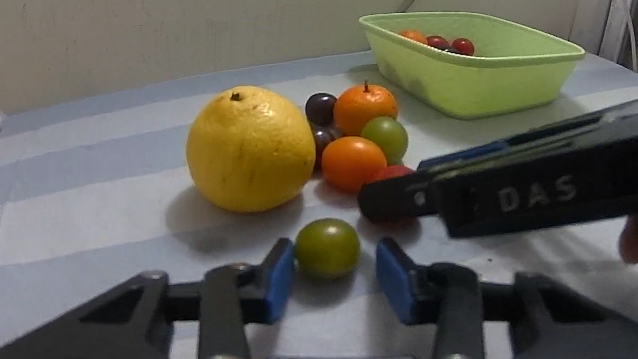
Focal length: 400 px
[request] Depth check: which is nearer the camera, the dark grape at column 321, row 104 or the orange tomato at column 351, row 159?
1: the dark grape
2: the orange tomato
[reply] 2
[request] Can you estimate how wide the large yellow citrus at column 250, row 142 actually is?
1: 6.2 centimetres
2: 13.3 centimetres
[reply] 1
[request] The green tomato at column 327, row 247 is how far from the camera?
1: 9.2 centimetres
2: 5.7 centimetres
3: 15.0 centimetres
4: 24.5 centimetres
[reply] 3
